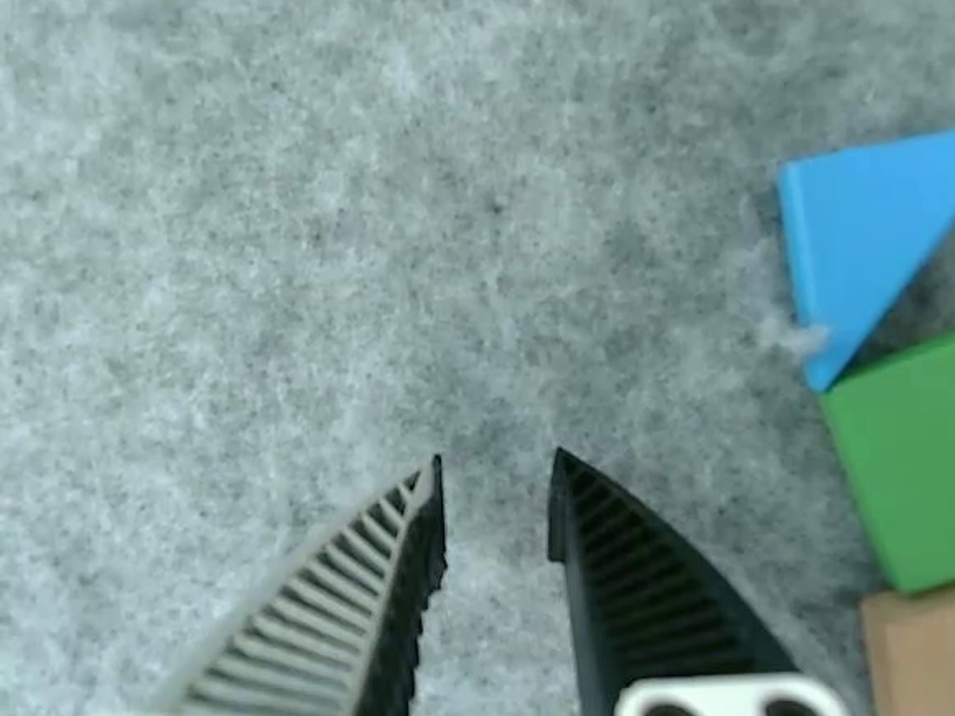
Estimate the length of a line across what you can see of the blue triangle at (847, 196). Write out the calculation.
Real size ≈ 2.3 cm
Edges: (800, 160), (927, 259)
Size in pixels = √((927 - 800)² + (259 - 160)²) = 161 px
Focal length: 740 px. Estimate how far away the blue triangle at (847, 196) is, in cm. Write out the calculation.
Distance from the camera = focal length × real size / size in pixels = 740 × 2.3 / 161 = 10.6 cm
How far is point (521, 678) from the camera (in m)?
0.134
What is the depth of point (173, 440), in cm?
13.2
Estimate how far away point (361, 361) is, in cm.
12.7
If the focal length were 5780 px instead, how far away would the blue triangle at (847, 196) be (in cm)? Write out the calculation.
Distance from the camera = focal length × real size / size in pixels = 5780 × 2.3 / 161 = 82.6 cm
